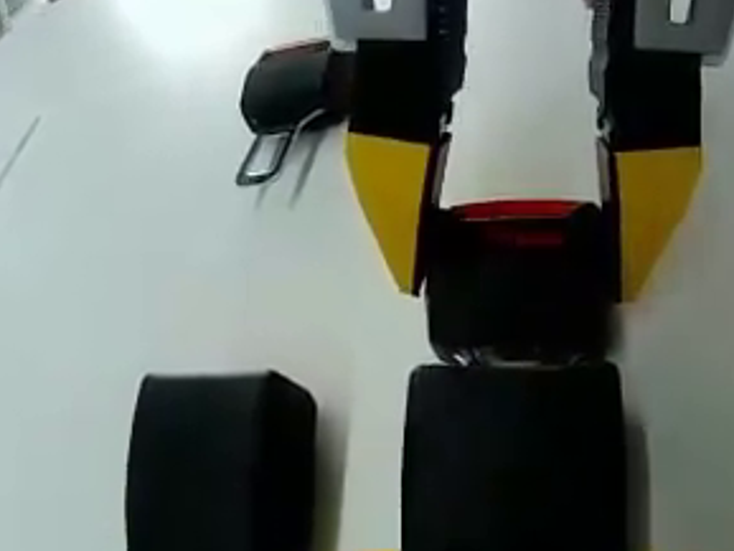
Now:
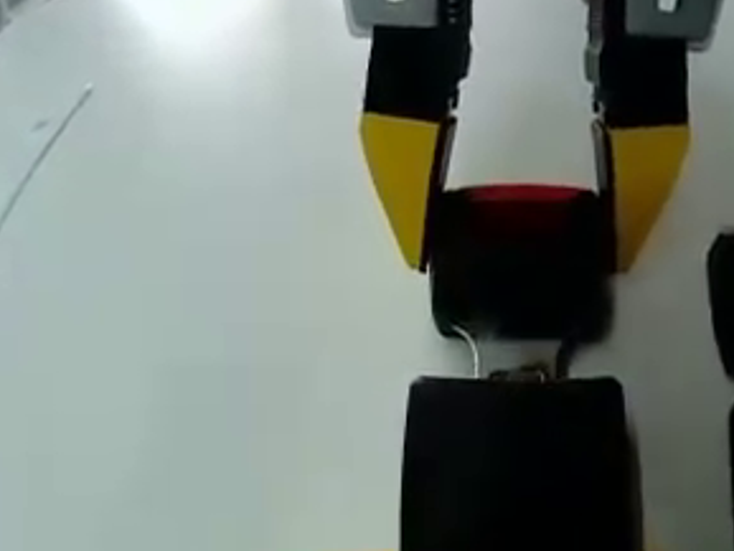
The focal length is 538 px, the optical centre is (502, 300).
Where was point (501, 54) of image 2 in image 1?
hidden
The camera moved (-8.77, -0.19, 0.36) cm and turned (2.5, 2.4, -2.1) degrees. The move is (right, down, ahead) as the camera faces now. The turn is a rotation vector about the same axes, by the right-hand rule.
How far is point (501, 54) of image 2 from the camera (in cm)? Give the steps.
Same point in image 1: hidden, so can't triangulate
Estimated depth ~ 25.1 cm
